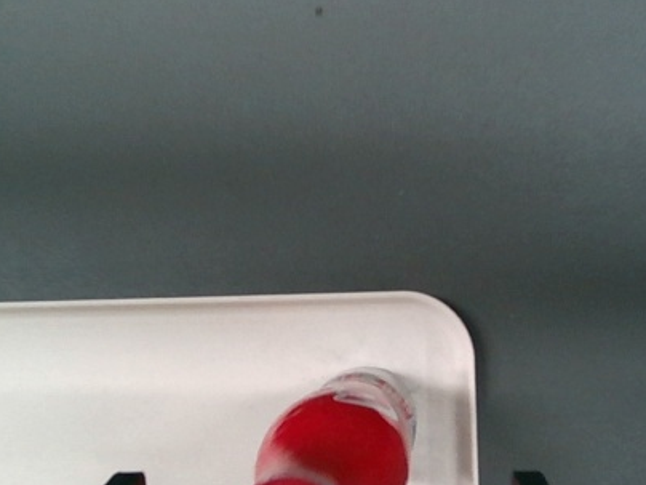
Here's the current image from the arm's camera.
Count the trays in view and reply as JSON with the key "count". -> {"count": 1}
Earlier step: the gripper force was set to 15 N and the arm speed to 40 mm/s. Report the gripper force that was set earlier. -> 15 N
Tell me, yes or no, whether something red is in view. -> Yes, something red is in view.
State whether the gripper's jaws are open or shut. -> The gripper's jaws are open.
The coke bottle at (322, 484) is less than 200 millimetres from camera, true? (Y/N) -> Y
